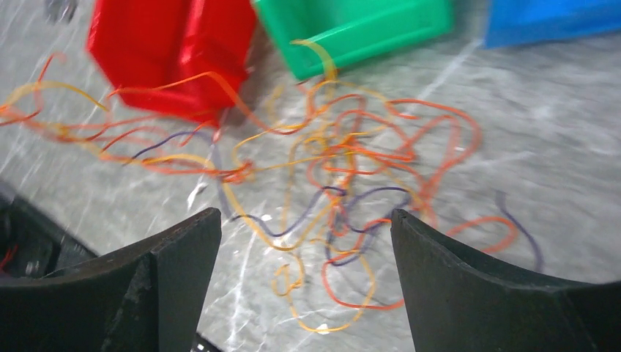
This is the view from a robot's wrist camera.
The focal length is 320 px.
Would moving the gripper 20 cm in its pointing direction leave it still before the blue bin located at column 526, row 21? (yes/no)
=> no
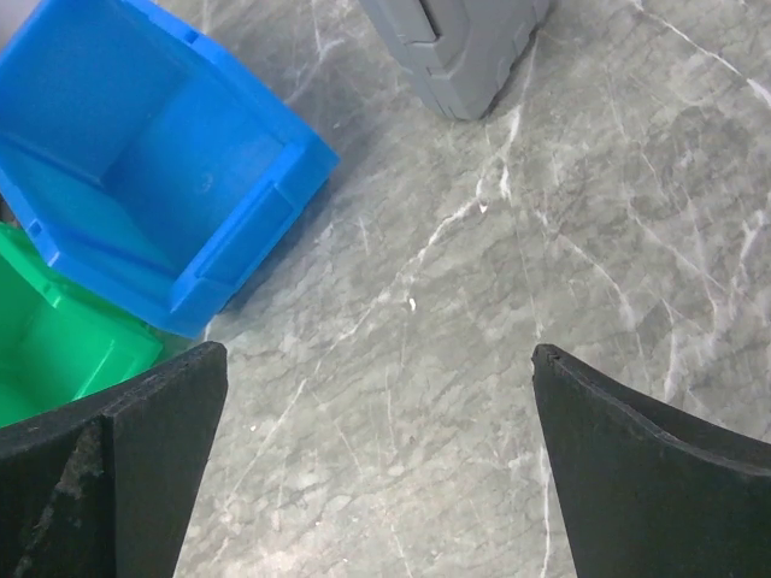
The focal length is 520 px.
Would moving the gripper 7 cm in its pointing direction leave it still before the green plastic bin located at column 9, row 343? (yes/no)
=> yes
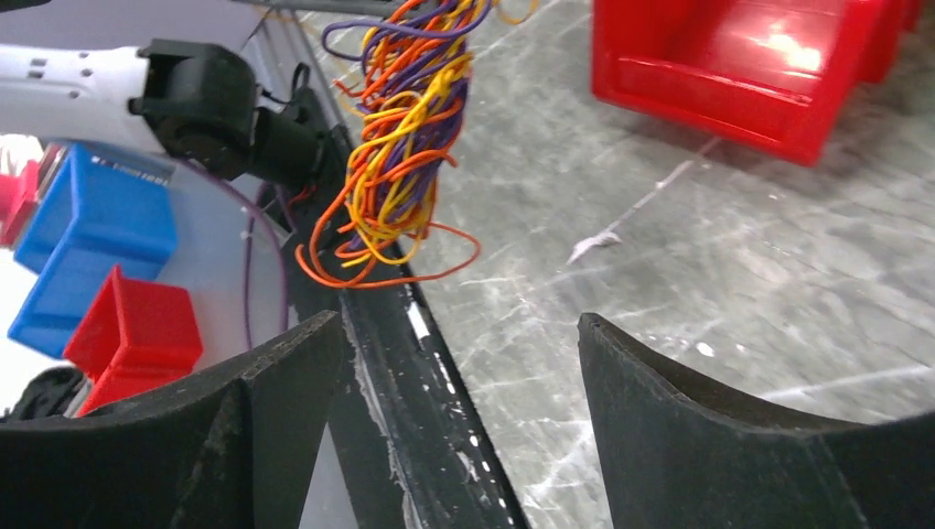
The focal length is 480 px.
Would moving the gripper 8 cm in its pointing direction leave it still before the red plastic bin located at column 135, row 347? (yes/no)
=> yes
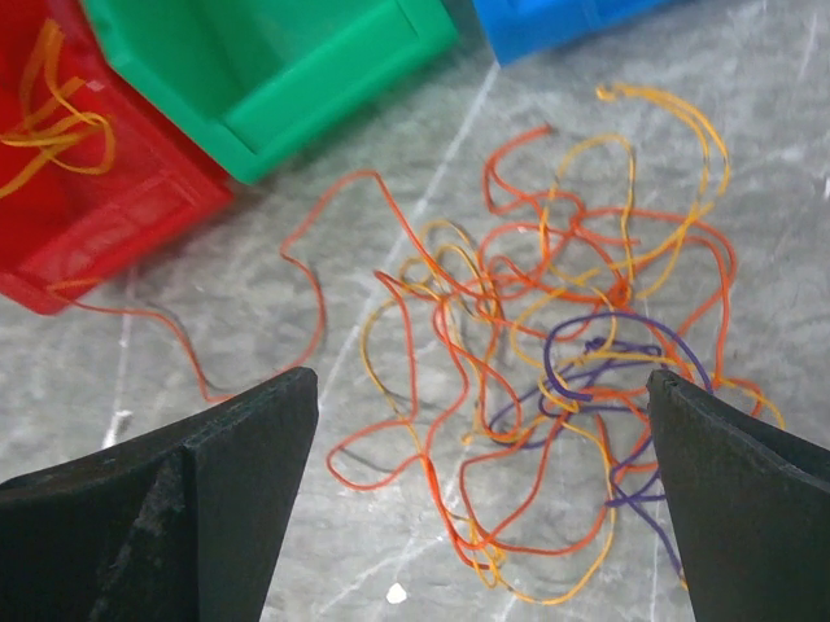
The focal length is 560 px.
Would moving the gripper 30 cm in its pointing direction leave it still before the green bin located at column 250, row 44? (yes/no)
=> no
